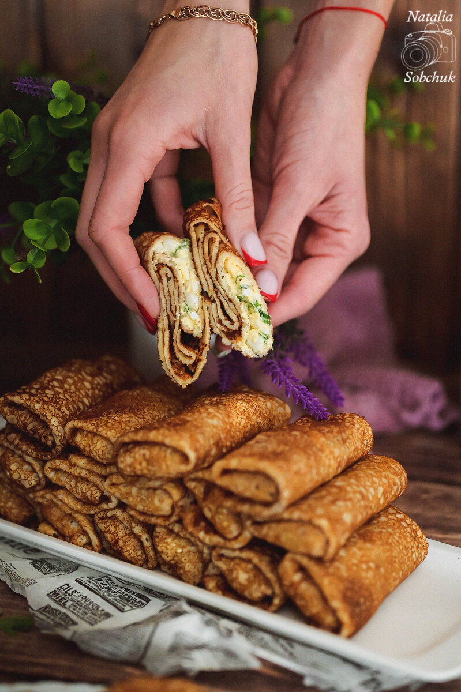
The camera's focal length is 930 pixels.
### Which would the camera see as farther away: the rolled crepe near (288,463) or the red string bracelet near (336,7)?
Options: the red string bracelet | the rolled crepe
the red string bracelet

